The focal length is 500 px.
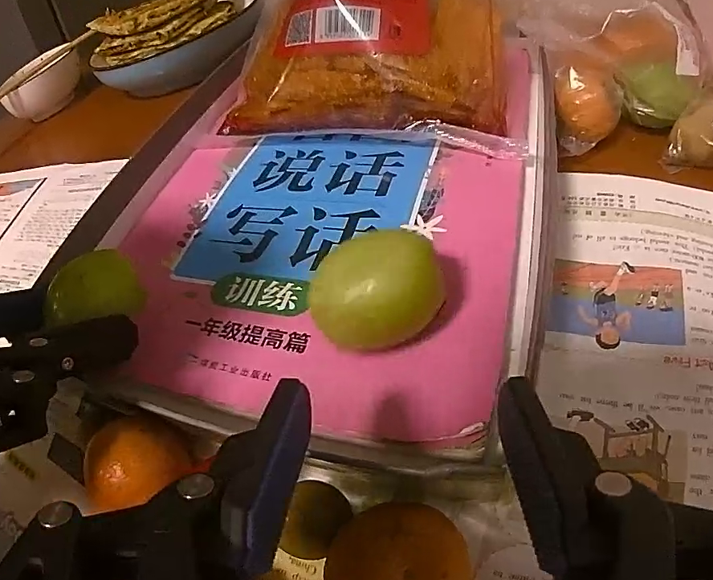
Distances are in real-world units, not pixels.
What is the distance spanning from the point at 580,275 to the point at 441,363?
78 millimetres

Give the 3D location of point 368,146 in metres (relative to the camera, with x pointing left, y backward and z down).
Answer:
(-0.006, -0.272, -0.081)

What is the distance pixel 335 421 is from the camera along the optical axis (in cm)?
16.8

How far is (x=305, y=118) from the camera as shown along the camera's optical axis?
0.898 ft

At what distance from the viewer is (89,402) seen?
8.09 inches

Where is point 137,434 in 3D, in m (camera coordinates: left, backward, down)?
(0.074, -0.150, 0.049)

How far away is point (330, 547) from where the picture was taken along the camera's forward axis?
0.414 feet

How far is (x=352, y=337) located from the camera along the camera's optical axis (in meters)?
0.168

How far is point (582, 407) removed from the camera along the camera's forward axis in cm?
16.2

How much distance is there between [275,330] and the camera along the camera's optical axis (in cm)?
20.0

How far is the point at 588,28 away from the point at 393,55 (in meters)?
0.107

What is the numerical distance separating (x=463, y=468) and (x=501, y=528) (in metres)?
0.040

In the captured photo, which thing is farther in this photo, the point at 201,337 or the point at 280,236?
the point at 280,236

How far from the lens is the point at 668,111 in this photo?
0.228 m

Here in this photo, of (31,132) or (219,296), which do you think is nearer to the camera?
(219,296)

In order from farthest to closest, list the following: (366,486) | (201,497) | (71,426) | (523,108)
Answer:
(523,108) → (71,426) → (366,486) → (201,497)

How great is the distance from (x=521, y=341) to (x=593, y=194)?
0.115 m

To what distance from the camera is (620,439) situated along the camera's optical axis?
5.92 inches

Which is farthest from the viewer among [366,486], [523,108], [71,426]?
[523,108]

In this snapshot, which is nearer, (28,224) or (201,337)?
(201,337)

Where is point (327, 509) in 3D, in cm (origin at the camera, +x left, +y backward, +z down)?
(1.0, -13.7, 6.6)

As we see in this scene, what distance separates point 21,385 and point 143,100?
1.255ft

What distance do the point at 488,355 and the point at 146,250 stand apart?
185 millimetres
